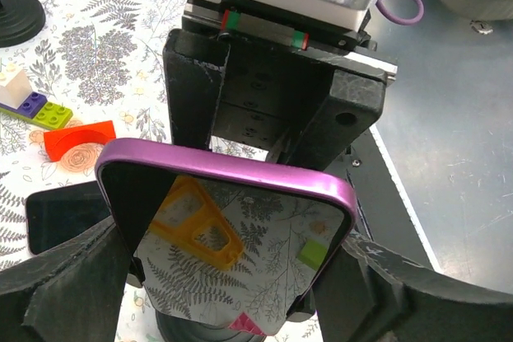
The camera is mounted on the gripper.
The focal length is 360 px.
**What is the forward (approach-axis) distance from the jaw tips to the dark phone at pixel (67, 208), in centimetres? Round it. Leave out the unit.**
13

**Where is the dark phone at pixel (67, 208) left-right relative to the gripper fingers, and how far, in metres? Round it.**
left by 0.17

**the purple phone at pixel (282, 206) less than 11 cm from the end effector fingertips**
Yes.

